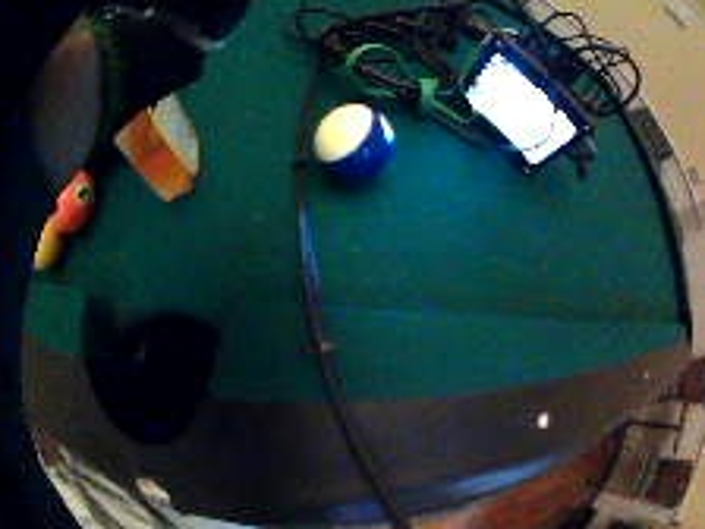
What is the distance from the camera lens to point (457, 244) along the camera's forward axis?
19.7 centimetres

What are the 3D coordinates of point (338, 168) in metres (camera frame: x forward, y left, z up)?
(0.163, 0.010, 0.063)

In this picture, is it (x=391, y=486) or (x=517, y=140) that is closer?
(x=391, y=486)

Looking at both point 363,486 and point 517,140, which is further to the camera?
point 517,140

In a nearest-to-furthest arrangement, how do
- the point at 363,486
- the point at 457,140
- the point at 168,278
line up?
the point at 363,486 → the point at 168,278 → the point at 457,140

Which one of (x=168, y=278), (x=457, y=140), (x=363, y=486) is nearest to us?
(x=363, y=486)

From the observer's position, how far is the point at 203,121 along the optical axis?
0.659 feet

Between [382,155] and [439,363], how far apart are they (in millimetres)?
136

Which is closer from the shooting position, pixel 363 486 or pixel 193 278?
pixel 363 486

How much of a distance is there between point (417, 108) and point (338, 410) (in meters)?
0.274

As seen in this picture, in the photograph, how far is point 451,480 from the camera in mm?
112

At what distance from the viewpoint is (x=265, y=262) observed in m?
0.174

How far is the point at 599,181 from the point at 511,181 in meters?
0.211

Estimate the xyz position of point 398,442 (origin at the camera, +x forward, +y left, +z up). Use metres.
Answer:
(0.118, -0.023, -0.098)

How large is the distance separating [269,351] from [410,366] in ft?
0.252

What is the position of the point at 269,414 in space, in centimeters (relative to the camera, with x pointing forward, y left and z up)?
(11.5, 4.5, -7.6)

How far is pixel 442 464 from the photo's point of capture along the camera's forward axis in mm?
115

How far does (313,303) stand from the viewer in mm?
131

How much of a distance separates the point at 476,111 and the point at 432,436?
28.7cm

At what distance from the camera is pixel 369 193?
200 millimetres

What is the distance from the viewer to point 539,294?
0.196m

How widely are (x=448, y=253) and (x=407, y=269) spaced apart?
3.8cm

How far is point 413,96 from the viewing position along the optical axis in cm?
21.2
